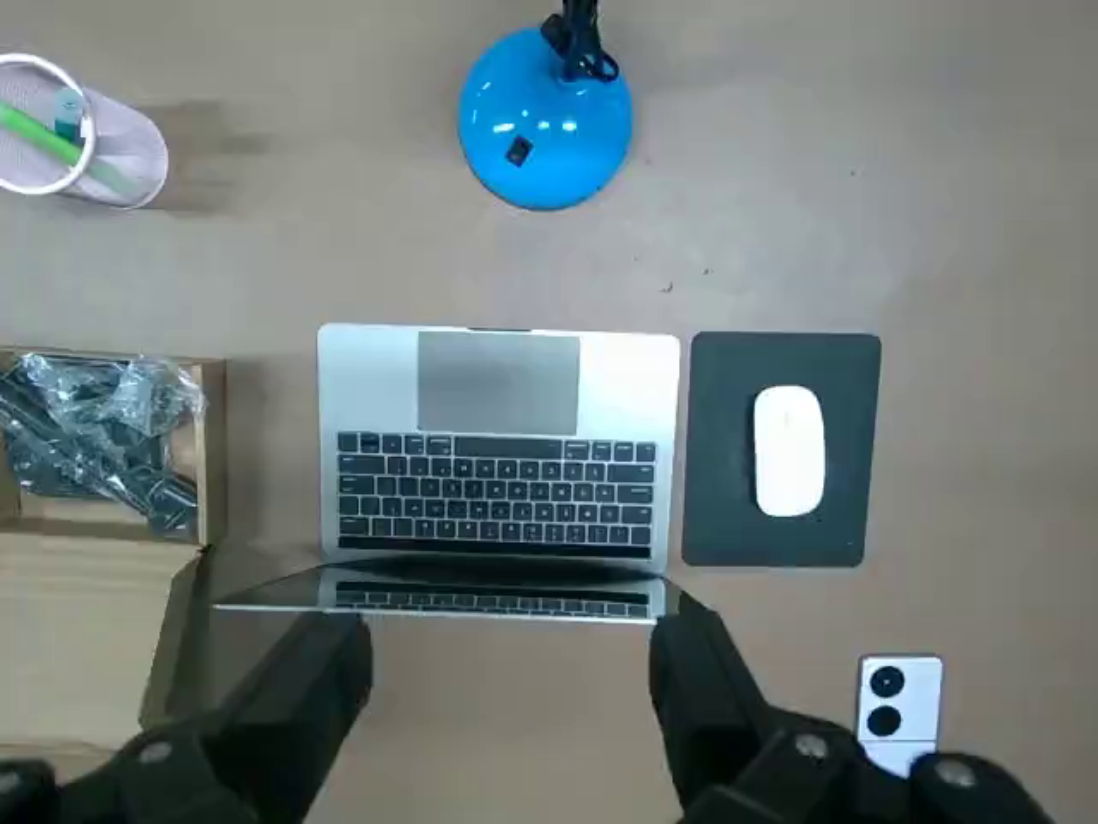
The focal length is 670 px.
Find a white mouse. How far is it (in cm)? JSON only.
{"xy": [791, 459], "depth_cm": 55.6}
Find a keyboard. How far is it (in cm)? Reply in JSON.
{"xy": [508, 496], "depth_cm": 58.1}
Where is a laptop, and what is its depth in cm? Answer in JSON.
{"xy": [505, 455], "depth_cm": 57.5}
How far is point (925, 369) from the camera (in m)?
0.57
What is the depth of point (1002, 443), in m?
0.58
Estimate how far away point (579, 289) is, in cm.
55.8
